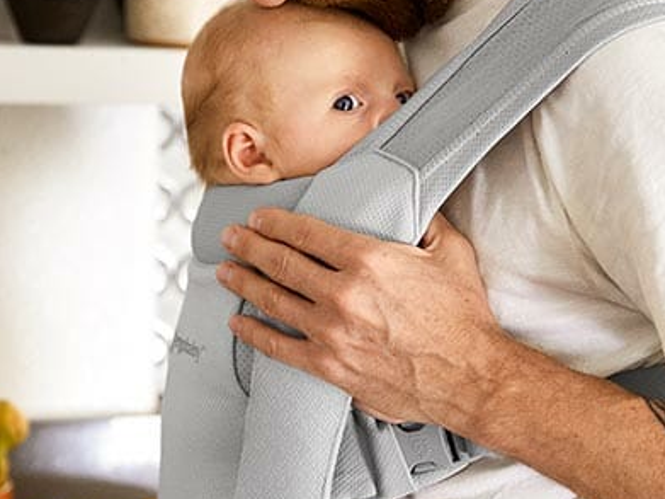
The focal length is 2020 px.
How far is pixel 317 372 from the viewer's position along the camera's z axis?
128 cm

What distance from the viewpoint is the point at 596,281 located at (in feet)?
4.09

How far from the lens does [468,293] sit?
4.13 feet

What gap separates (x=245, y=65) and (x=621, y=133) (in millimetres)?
313

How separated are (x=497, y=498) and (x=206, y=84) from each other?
35 cm

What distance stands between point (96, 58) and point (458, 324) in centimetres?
89

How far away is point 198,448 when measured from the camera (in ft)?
4.60

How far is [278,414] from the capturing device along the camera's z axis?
4.31 ft

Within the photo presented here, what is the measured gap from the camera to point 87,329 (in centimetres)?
241

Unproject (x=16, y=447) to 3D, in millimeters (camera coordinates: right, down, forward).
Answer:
(-367, 229, 2336)

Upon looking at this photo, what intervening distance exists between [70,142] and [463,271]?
117cm

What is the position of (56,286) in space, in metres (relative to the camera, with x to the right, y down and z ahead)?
(-0.33, 0.04, 2.39)

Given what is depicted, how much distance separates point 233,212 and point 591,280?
0.27 meters

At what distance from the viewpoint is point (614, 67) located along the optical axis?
3.88ft

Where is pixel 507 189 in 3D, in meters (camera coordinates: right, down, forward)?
(0.11, -0.04, 1.26)

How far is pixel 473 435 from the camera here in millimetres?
1247

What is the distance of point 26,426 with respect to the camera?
226 cm

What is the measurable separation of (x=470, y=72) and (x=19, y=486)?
1236 mm
